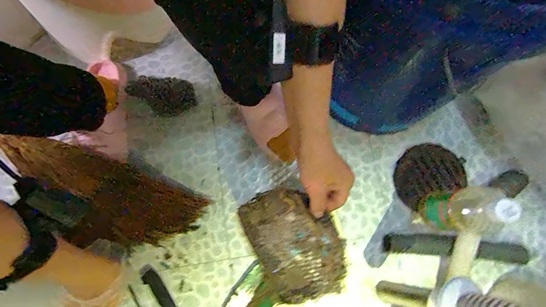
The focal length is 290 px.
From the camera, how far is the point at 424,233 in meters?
0.493

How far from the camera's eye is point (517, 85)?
0.453 metres

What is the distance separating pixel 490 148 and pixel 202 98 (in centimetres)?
56.2

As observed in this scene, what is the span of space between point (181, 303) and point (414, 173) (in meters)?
0.478

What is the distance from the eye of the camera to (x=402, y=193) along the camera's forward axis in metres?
0.533

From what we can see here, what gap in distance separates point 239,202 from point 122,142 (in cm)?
24.1

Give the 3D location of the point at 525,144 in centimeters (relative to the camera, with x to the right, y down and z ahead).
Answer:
(43.1, -1.5, 49.0)

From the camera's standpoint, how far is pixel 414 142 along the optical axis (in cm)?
54.8

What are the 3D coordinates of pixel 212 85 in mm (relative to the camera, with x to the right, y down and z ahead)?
(-123, -138, 586)

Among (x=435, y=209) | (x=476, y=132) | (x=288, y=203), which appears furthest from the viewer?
(x=476, y=132)

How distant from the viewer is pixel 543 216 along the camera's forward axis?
51.4cm

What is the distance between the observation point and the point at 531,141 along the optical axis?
0.479 meters

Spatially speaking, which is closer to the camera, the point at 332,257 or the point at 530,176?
the point at 332,257

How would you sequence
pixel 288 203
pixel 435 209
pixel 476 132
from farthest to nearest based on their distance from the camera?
1. pixel 476 132
2. pixel 435 209
3. pixel 288 203

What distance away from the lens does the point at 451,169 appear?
52.0 cm

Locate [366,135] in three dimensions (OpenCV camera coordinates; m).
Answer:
(0.185, -0.036, 0.567)

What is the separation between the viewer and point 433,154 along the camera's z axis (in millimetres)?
536

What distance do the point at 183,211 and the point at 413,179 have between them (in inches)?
16.90

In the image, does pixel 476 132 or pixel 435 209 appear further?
pixel 476 132

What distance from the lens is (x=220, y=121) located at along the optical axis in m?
0.577

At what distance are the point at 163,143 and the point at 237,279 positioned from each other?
28.9 centimetres

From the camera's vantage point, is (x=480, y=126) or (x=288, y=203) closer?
(x=288, y=203)

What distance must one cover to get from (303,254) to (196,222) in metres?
0.221
